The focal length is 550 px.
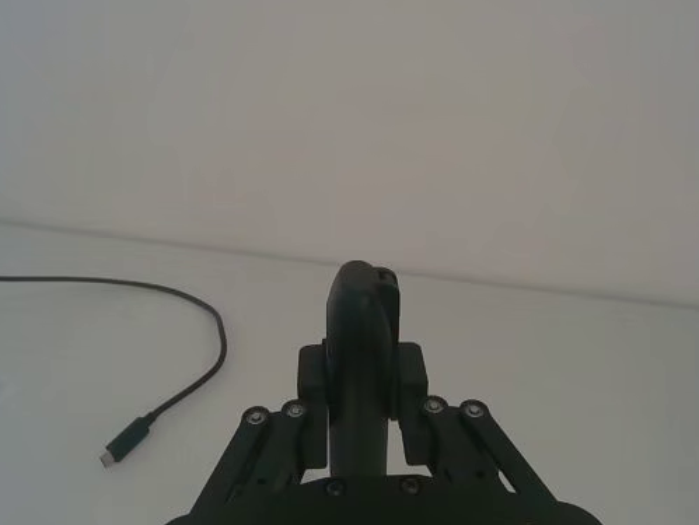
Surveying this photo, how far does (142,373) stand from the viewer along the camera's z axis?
0.360 meters

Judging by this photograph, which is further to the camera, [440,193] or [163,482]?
[440,193]

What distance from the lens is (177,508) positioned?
28.3cm

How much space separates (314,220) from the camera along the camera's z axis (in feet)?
1.688

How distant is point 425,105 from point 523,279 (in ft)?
0.596

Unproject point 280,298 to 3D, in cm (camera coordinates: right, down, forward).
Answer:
(-5.3, 2.8, 42.2)

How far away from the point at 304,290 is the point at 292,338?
0.054 m

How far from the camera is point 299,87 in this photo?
17.81 inches

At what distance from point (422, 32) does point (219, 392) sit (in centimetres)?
29.7

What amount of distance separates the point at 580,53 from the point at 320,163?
221 millimetres

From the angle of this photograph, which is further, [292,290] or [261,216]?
[261,216]

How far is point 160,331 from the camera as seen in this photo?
0.394 m

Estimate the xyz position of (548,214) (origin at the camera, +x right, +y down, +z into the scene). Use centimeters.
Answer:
(17.0, -4.1, 47.6)

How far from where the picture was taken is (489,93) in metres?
0.431

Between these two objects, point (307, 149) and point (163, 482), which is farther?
point (307, 149)

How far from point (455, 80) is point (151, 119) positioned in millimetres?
268

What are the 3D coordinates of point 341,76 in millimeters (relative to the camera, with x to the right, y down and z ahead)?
(-7, -150, 442)

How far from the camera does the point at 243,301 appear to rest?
420 mm

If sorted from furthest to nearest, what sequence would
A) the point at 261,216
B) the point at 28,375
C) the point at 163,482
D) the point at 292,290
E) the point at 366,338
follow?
1. the point at 261,216
2. the point at 292,290
3. the point at 28,375
4. the point at 163,482
5. the point at 366,338

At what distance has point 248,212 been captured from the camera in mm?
523

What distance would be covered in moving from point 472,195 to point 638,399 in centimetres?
20.6

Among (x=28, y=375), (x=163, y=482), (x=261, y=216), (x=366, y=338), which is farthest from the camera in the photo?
(x=261, y=216)

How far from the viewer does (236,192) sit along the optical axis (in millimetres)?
515
